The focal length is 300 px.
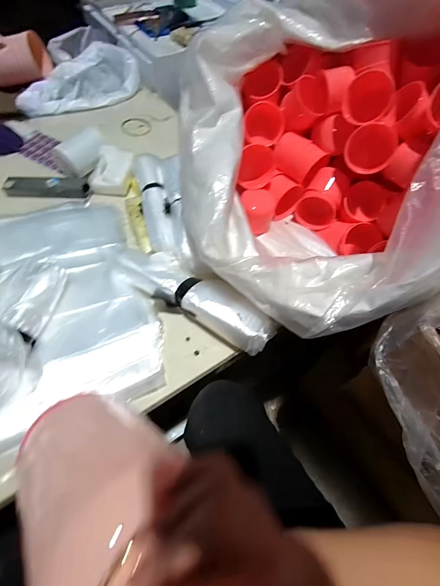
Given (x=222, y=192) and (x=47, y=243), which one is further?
(x=47, y=243)

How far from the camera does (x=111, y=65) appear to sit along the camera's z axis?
1.05 metres

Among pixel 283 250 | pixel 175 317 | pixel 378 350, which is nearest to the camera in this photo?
pixel 378 350

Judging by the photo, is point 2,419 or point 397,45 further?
point 397,45

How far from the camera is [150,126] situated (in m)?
0.88

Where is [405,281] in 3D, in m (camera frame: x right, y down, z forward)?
(0.247, -0.015, 0.395)

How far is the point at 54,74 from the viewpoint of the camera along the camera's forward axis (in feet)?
3.28

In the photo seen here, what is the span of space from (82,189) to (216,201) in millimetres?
409

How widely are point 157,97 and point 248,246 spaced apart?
2.463 ft

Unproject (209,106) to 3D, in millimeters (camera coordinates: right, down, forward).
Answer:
(-19, -319, 507)

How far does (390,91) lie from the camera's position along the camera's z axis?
525mm

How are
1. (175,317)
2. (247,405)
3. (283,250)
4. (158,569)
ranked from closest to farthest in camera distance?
(158,569)
(247,405)
(175,317)
(283,250)

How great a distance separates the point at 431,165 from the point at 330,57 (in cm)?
36.3

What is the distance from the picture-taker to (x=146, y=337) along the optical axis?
0.52m

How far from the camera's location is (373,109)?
54.7cm

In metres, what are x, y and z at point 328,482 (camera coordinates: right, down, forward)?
(0.347, 0.607, 0.948)

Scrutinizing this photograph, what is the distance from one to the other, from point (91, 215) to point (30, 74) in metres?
0.76

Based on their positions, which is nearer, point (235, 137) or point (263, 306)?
point (263, 306)

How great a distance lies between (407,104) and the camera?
1.887ft

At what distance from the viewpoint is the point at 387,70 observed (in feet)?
1.84

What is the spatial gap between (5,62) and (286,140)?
98.8 centimetres

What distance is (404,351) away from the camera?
38.2 cm

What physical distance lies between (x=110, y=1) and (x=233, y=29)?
0.89 meters
